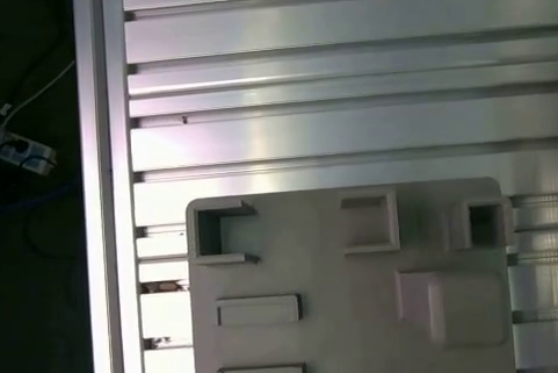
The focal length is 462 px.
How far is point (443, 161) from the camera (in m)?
0.32
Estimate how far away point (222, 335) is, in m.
0.31
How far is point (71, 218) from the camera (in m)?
1.17
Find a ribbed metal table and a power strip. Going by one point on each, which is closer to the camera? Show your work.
Ribbed metal table: at (353, 119), depth ≈ 32.5 cm
Power strip: at (9, 150), depth ≈ 116.2 cm
Compare the depths: 32.5 < 116.2
Answer: ribbed metal table
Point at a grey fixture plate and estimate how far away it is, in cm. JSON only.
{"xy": [340, 329], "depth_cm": 31.2}
